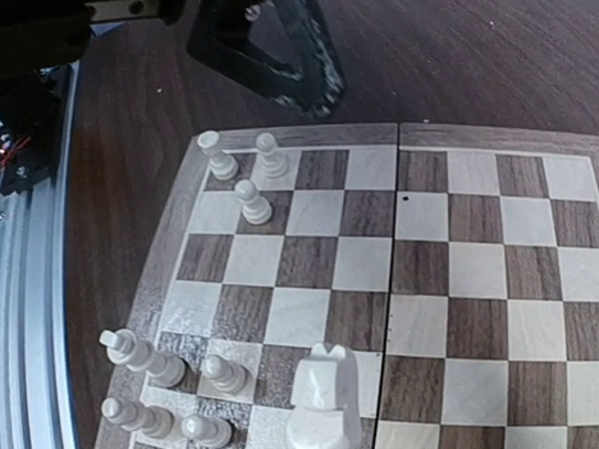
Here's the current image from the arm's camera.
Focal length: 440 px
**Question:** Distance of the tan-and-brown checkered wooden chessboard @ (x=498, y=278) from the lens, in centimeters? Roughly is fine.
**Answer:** 20 centimeters.

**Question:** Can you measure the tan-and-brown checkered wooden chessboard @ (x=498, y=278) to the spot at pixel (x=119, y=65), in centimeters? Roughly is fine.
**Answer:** 44 centimeters.

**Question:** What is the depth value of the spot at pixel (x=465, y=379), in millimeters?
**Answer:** 175 millimeters.

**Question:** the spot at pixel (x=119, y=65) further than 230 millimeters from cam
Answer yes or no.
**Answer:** Yes.

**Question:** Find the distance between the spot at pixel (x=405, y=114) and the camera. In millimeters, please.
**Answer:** 302 millimeters.

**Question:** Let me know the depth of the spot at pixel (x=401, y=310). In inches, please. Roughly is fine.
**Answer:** 8 inches.

